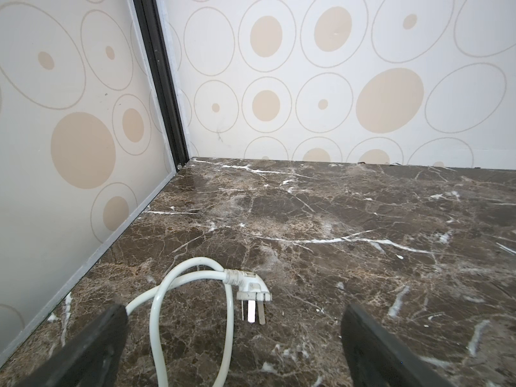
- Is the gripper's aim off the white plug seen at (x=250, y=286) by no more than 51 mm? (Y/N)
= N
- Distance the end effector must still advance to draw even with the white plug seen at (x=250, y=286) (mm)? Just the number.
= 78
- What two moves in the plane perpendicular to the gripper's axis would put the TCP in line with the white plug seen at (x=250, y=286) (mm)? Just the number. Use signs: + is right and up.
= (15, -73)
